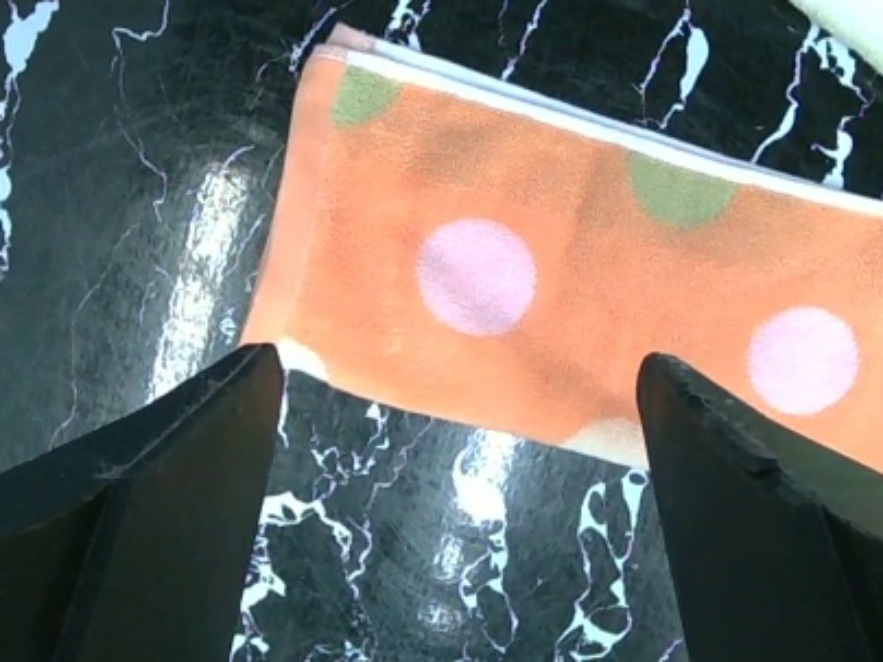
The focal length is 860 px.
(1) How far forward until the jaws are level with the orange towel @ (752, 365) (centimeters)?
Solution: 11 cm
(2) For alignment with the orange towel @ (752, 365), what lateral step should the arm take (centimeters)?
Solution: right: 11 cm
